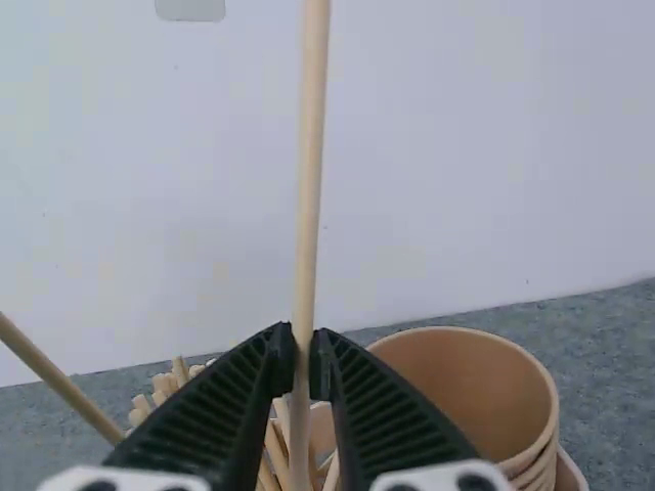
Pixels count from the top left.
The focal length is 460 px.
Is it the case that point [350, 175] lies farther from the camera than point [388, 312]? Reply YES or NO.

NO

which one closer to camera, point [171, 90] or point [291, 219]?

point [171, 90]

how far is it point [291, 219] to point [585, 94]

~320mm

